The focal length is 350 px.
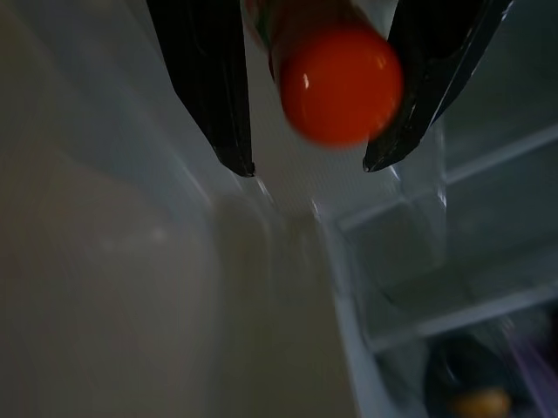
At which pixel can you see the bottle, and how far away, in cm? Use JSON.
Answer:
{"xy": [341, 83], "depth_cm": 6.4}

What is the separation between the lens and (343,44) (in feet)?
0.20

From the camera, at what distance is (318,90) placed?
0.07 m

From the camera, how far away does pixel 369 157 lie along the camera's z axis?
0.10 m

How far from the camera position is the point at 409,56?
7.2 centimetres

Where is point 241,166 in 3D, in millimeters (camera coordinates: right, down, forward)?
(-11, -14, 95)

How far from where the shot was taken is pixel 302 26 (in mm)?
69

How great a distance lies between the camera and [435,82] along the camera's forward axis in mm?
72

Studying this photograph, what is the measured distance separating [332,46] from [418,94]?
0.080ft

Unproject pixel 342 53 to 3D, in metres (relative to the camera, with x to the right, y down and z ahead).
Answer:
(0.011, -0.030, 0.063)

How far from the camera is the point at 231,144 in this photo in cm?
8.6

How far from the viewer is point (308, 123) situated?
0.224 ft
